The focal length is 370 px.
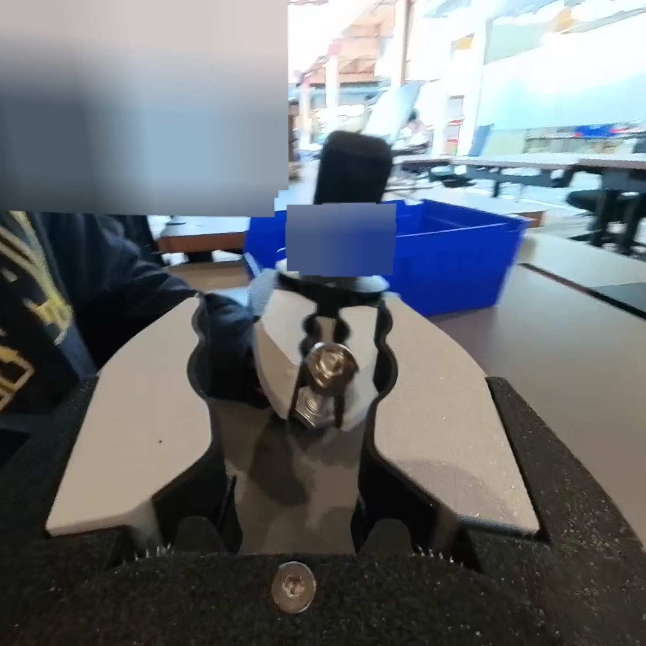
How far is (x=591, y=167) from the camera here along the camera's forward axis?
78.33 inches

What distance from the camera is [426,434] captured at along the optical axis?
75 millimetres

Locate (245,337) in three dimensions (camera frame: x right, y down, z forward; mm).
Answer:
(-64, 13, 289)

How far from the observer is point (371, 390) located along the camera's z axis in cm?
16.1

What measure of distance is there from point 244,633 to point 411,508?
3.4 centimetres

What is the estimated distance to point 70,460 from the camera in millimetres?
64

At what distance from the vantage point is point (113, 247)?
1.099 feet

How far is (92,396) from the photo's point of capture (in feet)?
0.257

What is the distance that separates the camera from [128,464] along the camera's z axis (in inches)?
2.55

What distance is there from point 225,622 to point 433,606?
0.026m

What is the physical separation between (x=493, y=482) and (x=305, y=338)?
0.118m

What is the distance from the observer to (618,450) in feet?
0.866

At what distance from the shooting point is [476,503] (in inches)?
2.50

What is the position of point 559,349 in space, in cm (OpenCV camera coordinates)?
(22.6, 2.8, 38.2)

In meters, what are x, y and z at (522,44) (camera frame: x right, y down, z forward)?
(2.549, -3.616, 5.205)
